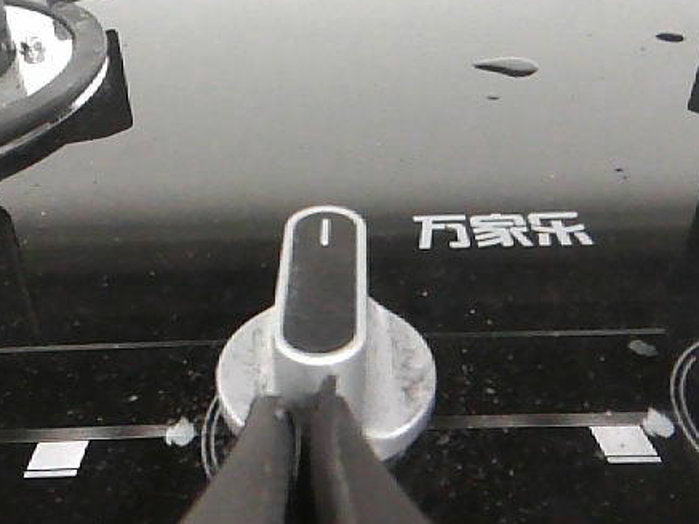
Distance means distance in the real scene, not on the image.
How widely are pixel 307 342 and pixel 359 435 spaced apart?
3.2 centimetres

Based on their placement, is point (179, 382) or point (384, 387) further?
point (179, 382)

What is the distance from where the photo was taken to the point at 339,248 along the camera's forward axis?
0.494ft

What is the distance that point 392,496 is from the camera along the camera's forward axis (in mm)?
86

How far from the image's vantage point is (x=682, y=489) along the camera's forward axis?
0.523 feet

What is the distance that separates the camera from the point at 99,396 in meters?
0.176

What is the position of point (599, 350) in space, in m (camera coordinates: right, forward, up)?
(0.058, 0.190, -0.021)

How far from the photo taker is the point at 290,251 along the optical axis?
0.151 metres

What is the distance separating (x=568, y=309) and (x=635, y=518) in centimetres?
6.0

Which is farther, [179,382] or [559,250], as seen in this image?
[559,250]

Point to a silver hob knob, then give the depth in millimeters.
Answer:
(328, 333), 132 millimeters

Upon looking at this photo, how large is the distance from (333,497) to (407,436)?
0.209 feet

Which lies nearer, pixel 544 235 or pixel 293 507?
pixel 293 507

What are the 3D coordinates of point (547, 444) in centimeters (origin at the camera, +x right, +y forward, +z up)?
(4.0, 16.8, -3.7)

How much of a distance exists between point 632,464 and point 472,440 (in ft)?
0.102

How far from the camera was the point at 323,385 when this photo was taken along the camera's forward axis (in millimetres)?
127

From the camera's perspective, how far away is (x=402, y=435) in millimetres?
146

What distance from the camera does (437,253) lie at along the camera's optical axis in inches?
8.73
